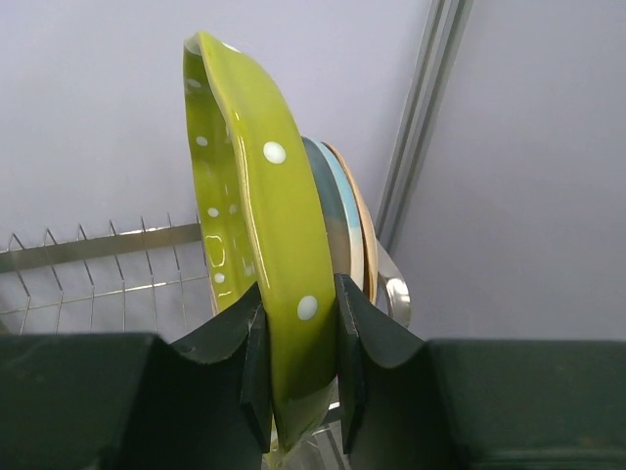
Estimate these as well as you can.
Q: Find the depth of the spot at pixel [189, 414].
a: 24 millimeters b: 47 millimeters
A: b
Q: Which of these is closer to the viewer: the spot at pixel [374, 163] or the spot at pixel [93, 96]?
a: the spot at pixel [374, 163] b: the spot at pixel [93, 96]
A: b
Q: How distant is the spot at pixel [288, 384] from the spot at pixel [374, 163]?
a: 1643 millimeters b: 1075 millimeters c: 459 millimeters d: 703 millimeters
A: c
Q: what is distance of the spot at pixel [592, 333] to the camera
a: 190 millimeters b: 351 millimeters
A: b
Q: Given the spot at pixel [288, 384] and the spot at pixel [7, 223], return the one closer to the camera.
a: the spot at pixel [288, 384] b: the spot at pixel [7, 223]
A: a
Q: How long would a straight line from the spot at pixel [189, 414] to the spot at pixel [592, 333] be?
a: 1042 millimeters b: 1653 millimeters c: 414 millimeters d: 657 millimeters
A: c
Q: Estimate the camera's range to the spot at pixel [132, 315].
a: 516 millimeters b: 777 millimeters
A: a
